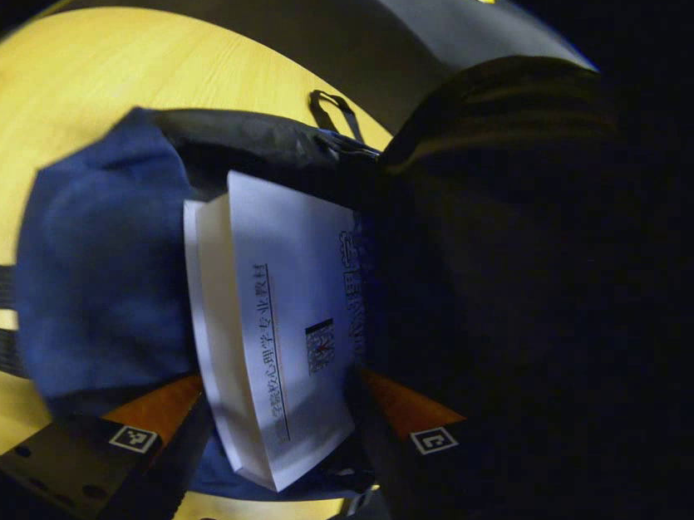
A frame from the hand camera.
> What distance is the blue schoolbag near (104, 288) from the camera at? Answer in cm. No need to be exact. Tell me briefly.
The camera is separated from the blue schoolbag near (104, 288) by 7 cm.
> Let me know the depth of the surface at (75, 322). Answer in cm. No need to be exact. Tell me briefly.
The surface at (75, 322) is at a depth of 6 cm.
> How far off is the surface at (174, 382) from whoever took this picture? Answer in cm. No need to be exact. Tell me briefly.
The surface at (174, 382) is at a depth of 9 cm.
